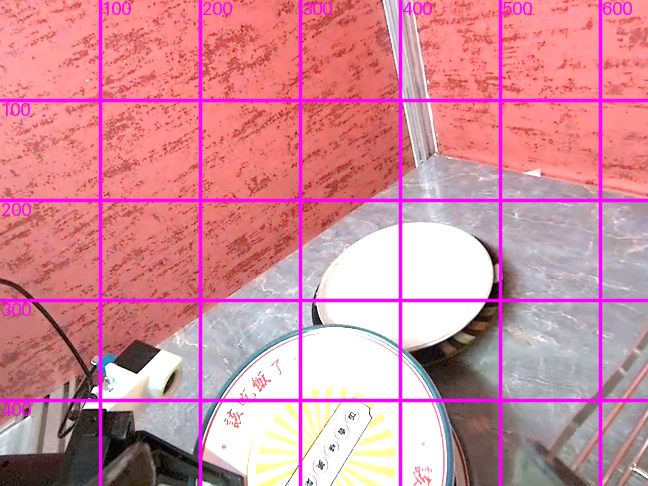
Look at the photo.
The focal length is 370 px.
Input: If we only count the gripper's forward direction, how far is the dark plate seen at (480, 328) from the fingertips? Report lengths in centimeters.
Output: 22.7
